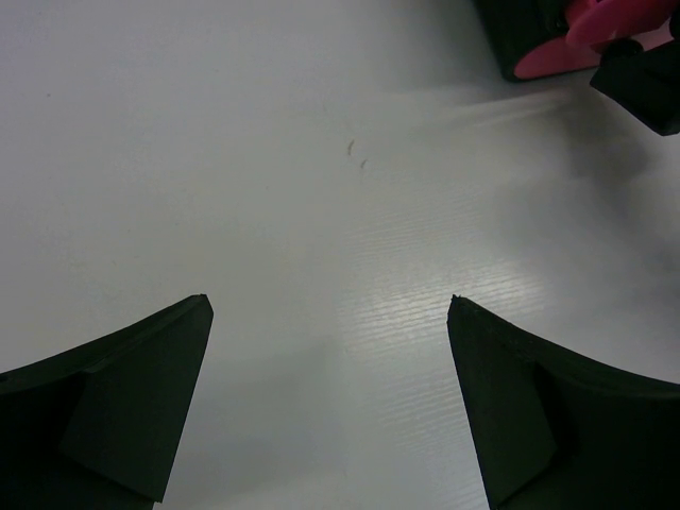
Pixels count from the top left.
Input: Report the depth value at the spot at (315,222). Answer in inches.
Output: approximately 12.3 inches
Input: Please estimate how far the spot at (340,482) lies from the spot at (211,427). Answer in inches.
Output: approximately 3.7 inches
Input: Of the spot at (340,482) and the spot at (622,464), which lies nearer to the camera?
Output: the spot at (622,464)
